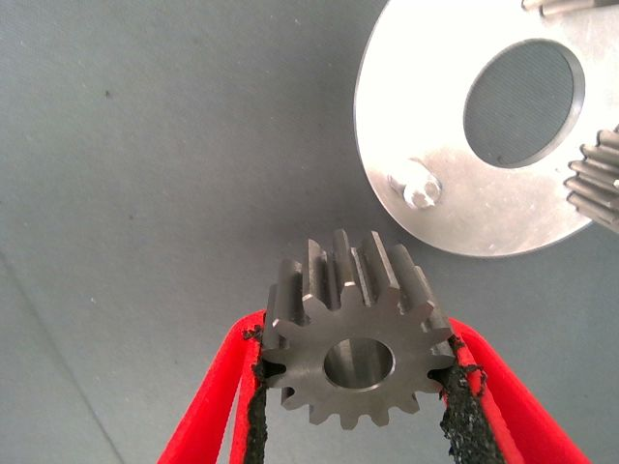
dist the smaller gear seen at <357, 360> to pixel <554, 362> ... 202 millimeters.
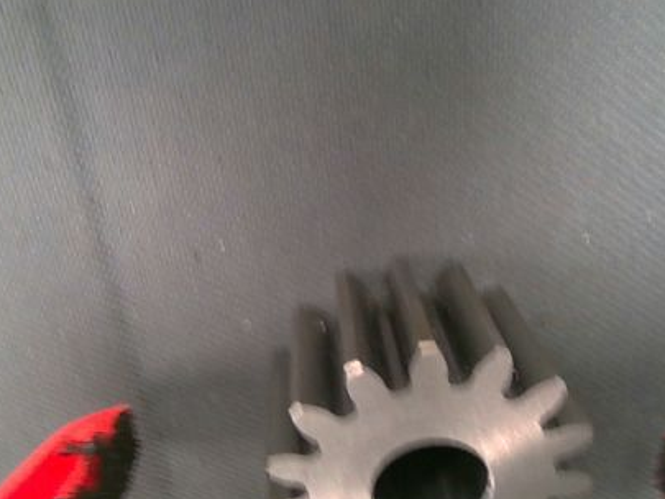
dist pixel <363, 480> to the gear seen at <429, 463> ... 13 millimeters.
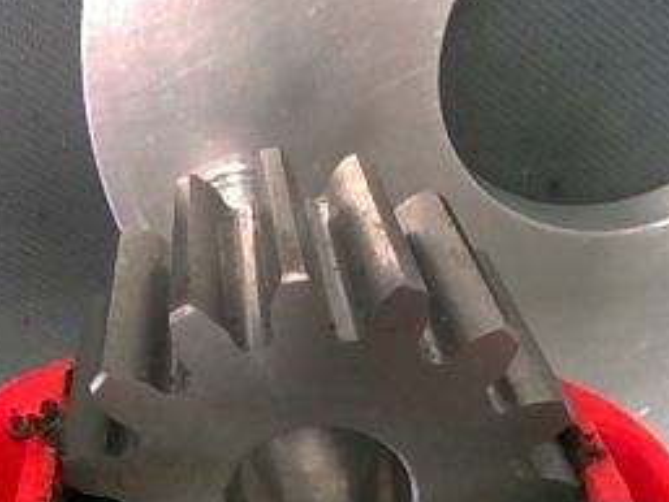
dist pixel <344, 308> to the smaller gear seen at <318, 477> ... 19 millimeters.
